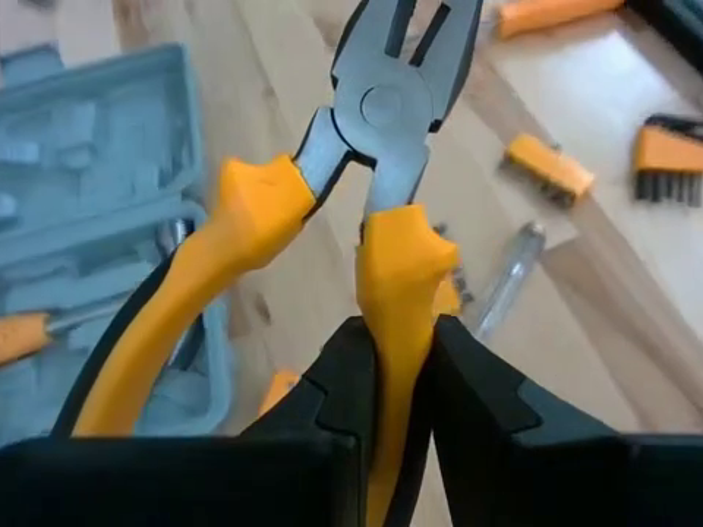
Does the pliers at (341, 220) lie beyond 4 inches of the camera? Reply YES or NO.
=> YES
Check: the point at (0, 239) nearer than 7 inches to camera? Reply YES or NO.
=> NO
Find the depth of the point at (154, 395).
=> 9 inches
Guess how far the point at (470, 82) is from the lens.
=> 12 inches
What's the range from the camera to the point at (467, 196)?
=> 10 inches
How far back from the lens is the point at (465, 221)?
=> 10 inches
